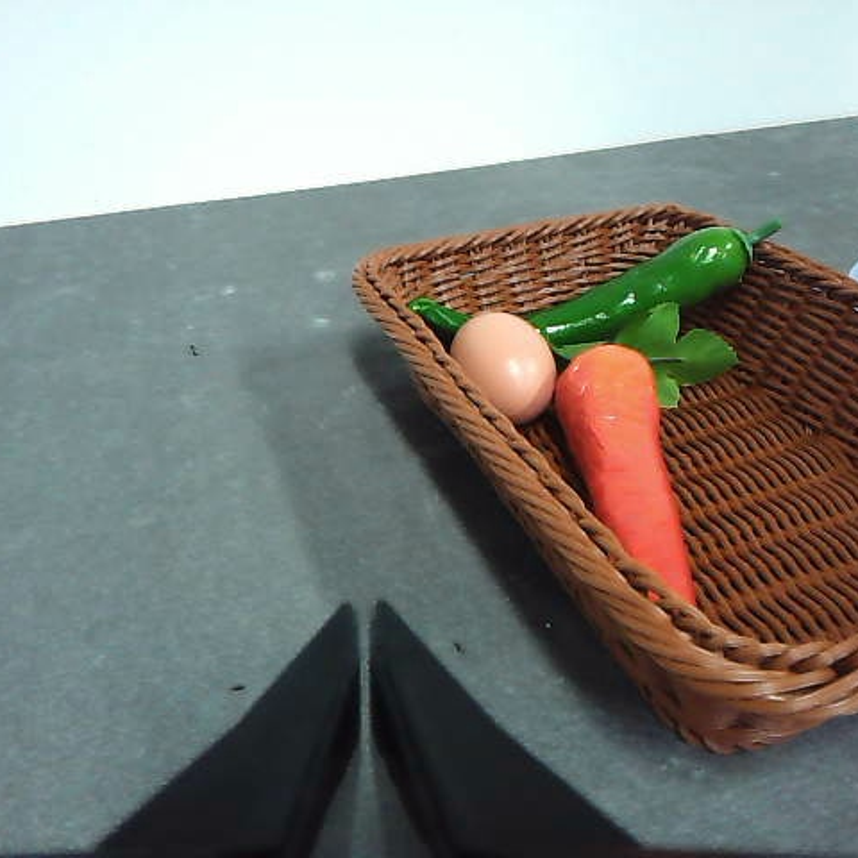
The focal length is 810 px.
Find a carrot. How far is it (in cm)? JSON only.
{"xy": [608, 410], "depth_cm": 30.6}
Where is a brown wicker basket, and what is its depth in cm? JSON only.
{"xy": [794, 454], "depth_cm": 33.5}
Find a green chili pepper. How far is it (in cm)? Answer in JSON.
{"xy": [706, 260], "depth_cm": 38.4}
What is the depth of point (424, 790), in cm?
7.6
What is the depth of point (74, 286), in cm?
56.3
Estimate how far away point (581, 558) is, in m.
0.216
